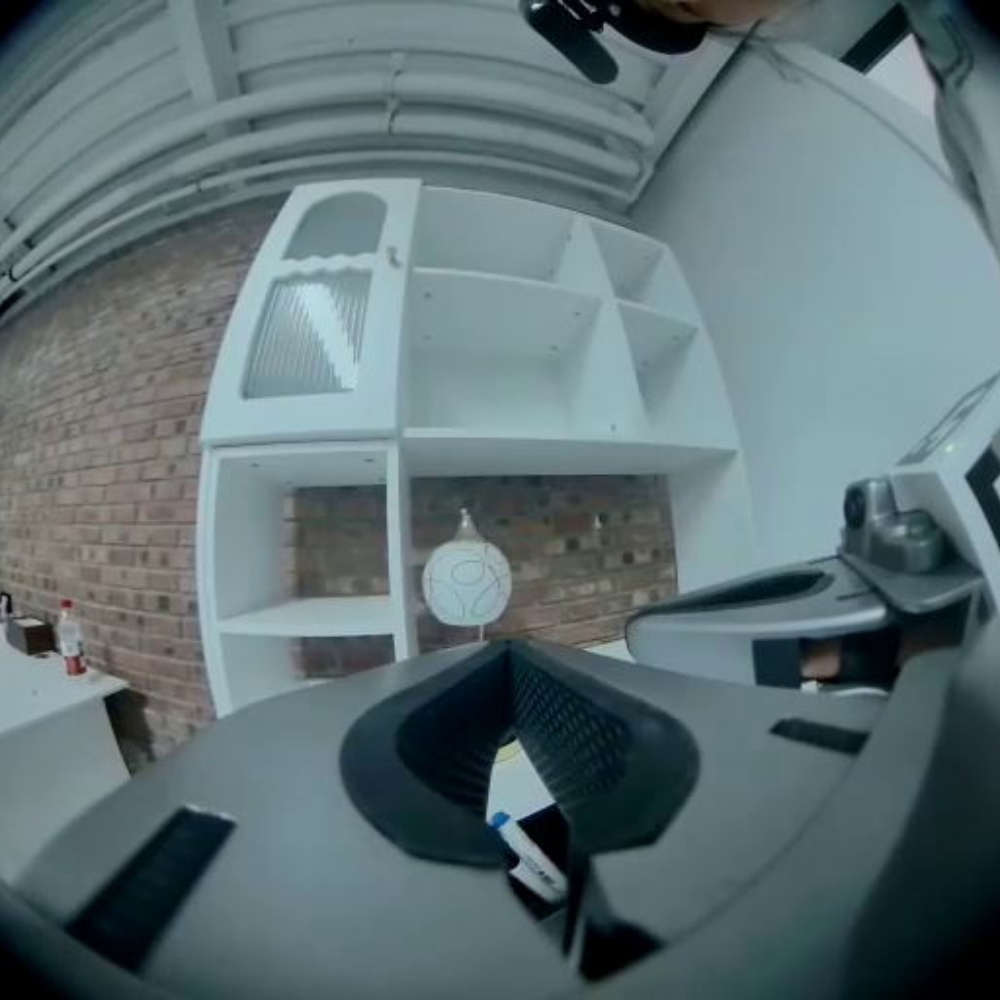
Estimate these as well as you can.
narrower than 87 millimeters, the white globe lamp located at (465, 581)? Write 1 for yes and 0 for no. 0
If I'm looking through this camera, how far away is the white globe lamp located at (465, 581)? About 373 millimeters
